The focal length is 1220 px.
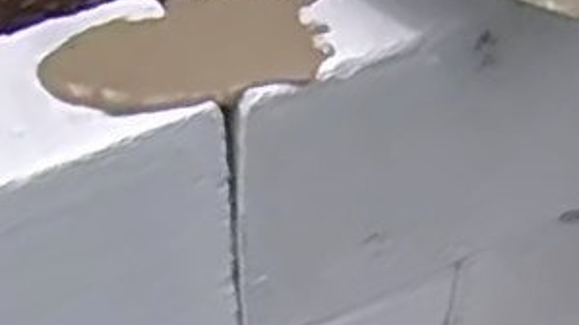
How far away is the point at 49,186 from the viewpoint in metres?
0.48

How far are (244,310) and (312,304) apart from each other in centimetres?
4.2

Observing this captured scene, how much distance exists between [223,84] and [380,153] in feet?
0.33

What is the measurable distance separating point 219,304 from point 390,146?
0.12m

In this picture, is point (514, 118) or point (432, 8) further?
point (514, 118)

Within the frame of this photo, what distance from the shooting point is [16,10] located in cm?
53.7

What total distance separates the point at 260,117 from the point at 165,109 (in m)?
0.04

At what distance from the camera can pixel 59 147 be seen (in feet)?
1.55

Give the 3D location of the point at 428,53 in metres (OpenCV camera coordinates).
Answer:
(0.060, -0.047, 0.527)

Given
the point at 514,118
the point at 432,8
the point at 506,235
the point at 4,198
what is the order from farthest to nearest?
the point at 506,235 > the point at 514,118 > the point at 432,8 > the point at 4,198

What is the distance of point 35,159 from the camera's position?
46.8 cm

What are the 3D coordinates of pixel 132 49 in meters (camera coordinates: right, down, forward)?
(-0.062, -0.045, 0.500)

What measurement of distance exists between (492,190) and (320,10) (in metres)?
0.17

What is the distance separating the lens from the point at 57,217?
19.71 inches

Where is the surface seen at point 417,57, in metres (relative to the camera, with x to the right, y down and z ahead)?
(0.055, -0.045, 0.524)

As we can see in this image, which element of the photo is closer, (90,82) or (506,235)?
(90,82)

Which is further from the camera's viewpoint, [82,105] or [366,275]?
[366,275]

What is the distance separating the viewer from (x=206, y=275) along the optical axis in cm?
57.3

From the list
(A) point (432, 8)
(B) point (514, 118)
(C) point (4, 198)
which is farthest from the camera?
(B) point (514, 118)

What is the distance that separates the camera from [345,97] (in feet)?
1.70

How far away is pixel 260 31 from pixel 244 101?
35 millimetres

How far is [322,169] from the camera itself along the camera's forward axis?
21.43 inches

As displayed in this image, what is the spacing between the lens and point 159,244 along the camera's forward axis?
0.55 metres
